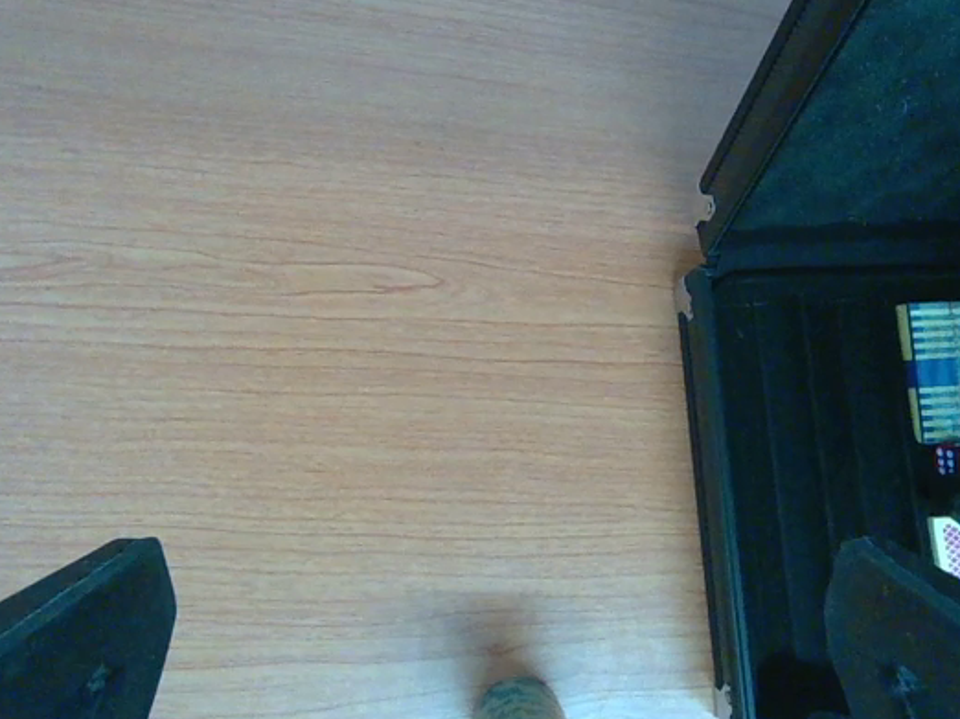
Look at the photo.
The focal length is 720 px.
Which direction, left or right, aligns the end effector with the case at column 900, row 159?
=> Right for the case at column 900, row 159.
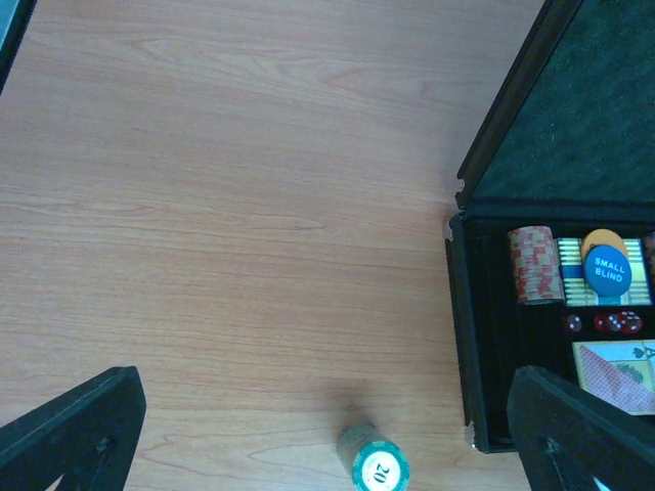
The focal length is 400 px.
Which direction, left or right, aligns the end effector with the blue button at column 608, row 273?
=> Right for the blue button at column 608, row 273.
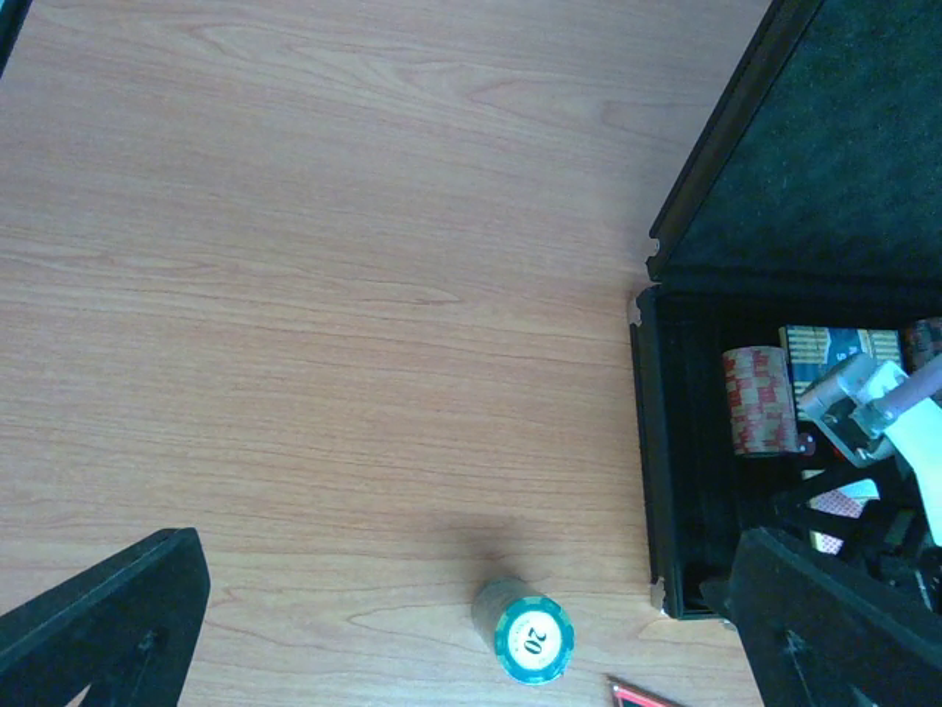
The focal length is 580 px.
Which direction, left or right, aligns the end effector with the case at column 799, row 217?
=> Right for the case at column 799, row 217.
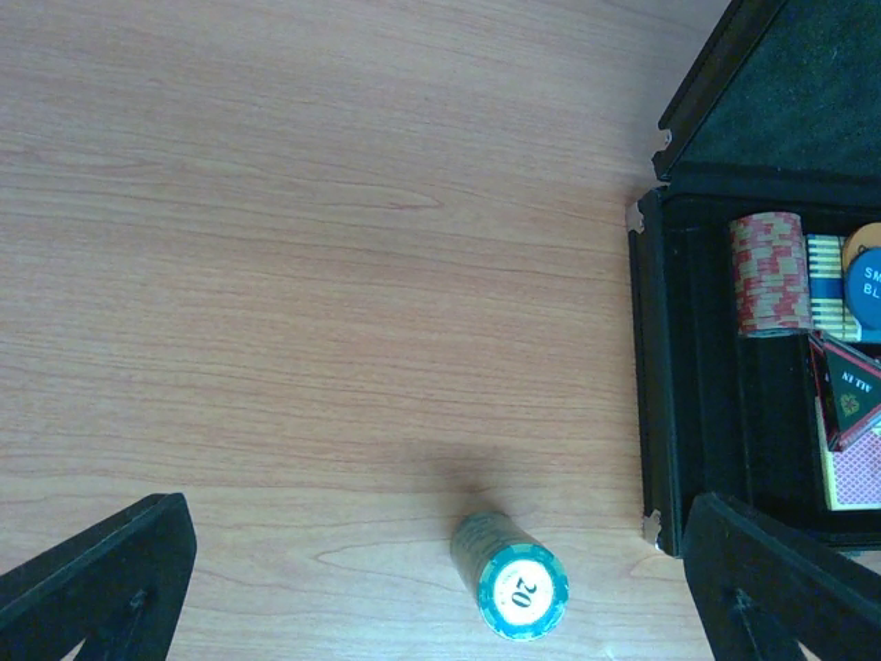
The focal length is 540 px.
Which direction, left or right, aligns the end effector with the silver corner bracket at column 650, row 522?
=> Right for the silver corner bracket at column 650, row 522.
